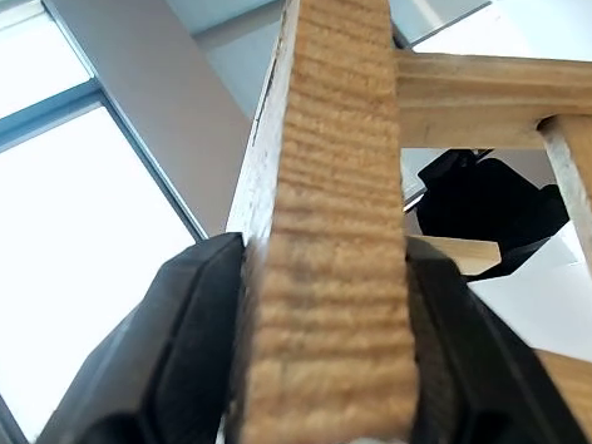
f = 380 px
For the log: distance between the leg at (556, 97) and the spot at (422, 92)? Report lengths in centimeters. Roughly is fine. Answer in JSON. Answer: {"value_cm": 5}
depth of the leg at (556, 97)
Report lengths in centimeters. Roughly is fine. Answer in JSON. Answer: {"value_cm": 13}
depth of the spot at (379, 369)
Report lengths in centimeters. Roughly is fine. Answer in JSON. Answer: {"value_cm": 6}
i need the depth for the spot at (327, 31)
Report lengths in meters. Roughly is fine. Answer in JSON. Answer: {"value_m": 0.10}
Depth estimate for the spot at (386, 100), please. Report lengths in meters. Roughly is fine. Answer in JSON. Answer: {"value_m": 0.09}
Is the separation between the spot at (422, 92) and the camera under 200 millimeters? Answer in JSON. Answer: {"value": true}
